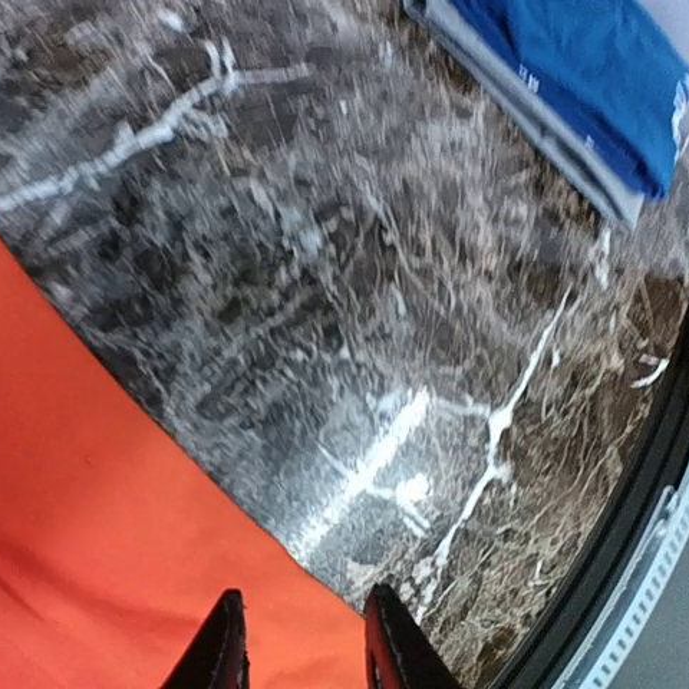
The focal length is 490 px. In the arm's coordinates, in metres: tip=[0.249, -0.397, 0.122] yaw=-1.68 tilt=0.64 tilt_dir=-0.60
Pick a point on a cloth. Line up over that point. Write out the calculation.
Cloth: pixel (597, 58)
Where the gripper would land: (221, 516)
Gap right in the image ≈ 0.238 m
Gap up in the image ≈ 0.268 m
Image right, in the arm's axes = (cos(yaw), sin(yaw)) = (cos(-1.68), sin(-1.68)) = (-0.109, -0.994)
Image up, in the arm's axes = (-sin(yaw), cos(yaw)) = (0.994, -0.109)
Move = gap right * image right + gap up * image up = 0.238 * (-0.109, -0.994) + 0.268 * (0.994, -0.109) = (0.240, -0.266) m
Target = tip + move = (0.249, -0.397) + (0.240, -0.266) = (0.489, -0.663) m
Length of the move = sqrt(0.240^2 + (-0.266)^2) = 0.358 m
Already lined up (within 0.02 m)? 0.358 >= 0.02, so no
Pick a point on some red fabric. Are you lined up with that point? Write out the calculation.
Red fabric: pixel (42, 544)
Where the gripper would land: (221, 516)
Gap right in the image ≈ -0.073 m
Gap up in the image ≈ -0.011 m
Image right, in the arm's axes = (cos(yaw), sin(yaw)) = (cos(-1.68), sin(-1.68)) = (-0.109, -0.994)
Image up, in the arm's axes = (-sin(yaw), cos(yaw)) = (0.994, -0.109)
Move = gap right * image right + gap up * image up = -0.073 * (-0.109, -0.994) + (-0.011) * (0.994, -0.109) = (-0.003, 0.074) m
Target = tip + move = (0.249, -0.397) + (-0.003, 0.074) = (0.246, -0.323) m
Length of the move = sqrt((-0.003)^2 + 0.074^2) = 0.074 m
Lined up (within 0.02 m)? 0.074 >= 0.02, so no
